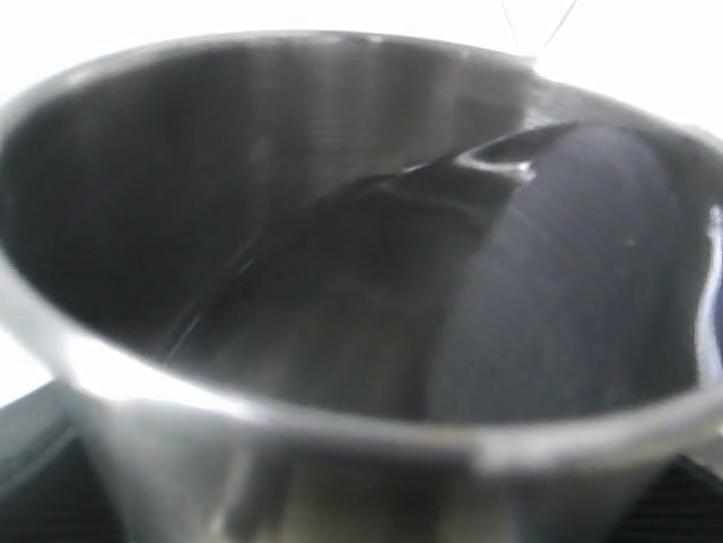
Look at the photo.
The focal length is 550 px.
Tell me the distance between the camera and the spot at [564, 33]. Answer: roughly 75.8 centimetres
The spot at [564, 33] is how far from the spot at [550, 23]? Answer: roughly 3.7 centimetres
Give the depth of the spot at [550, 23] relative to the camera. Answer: roughly 78.5 centimetres
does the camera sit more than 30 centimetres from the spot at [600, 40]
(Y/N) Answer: Y
